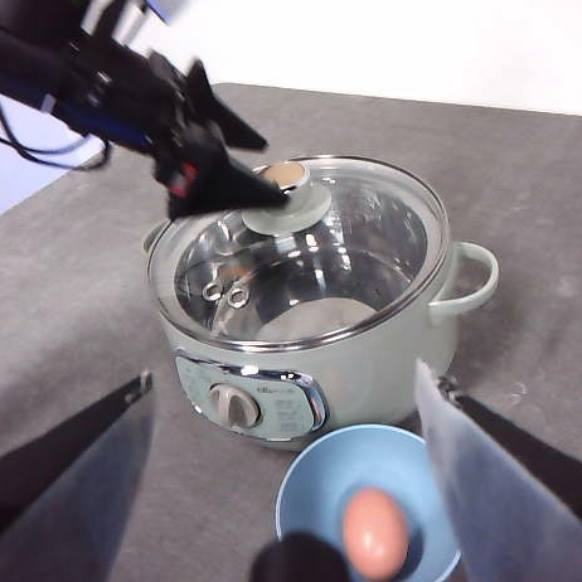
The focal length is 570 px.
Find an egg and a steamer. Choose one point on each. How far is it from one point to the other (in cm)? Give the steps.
Egg: at (377, 537), depth ≈ 36.0 cm
Steamer: at (382, 355), depth ≈ 38.4 cm
Offset across the image ≈ 11.1 cm
Depth offset = 38.4 − 36.0 = 2.4 cm
Straight-line distance = √(offset across the image² + depth offset²) = √(11.1² + 2.4²) = 11.4 cm
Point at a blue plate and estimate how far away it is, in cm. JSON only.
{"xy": [306, 479], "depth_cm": 39.3}
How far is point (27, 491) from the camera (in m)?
0.08
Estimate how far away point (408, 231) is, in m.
0.48
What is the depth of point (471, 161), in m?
0.73
